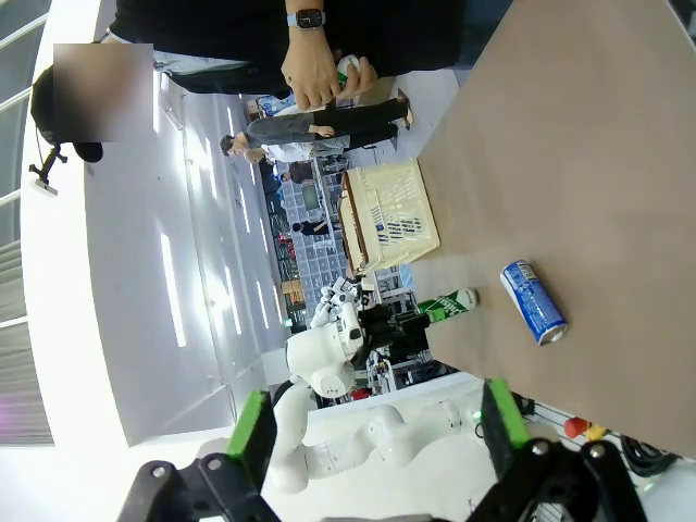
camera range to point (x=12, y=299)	3318 mm
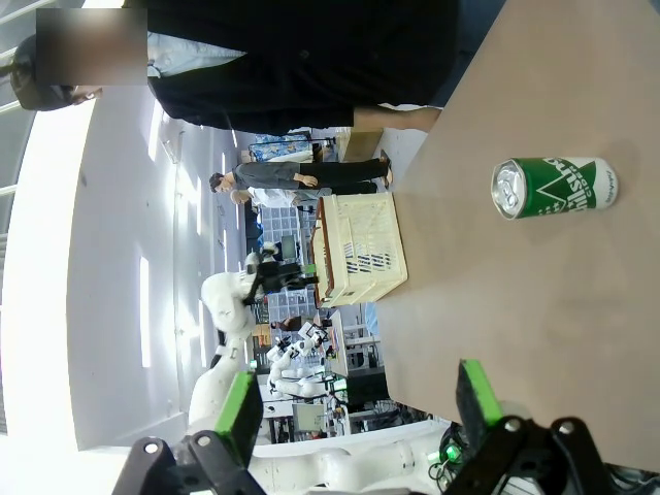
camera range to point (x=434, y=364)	909 mm
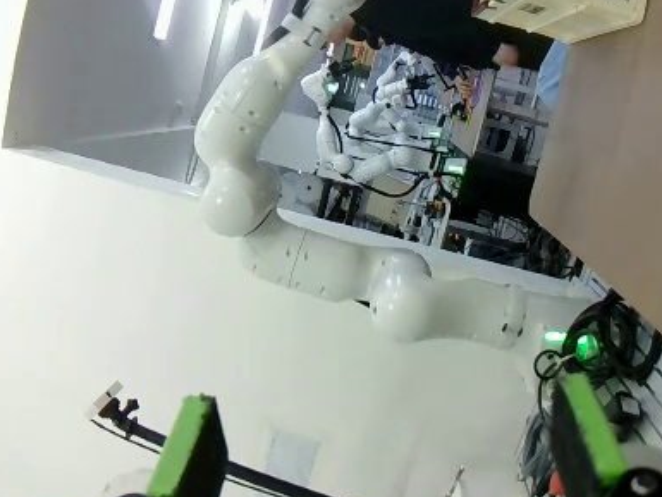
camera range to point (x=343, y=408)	1944 mm
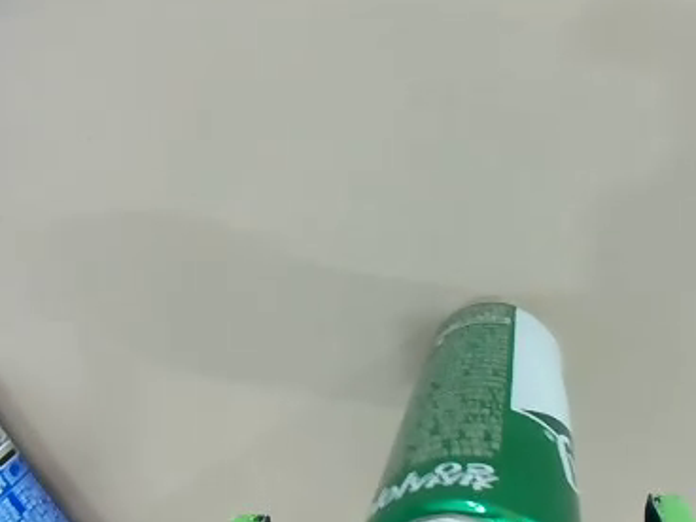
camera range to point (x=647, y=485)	242 mm
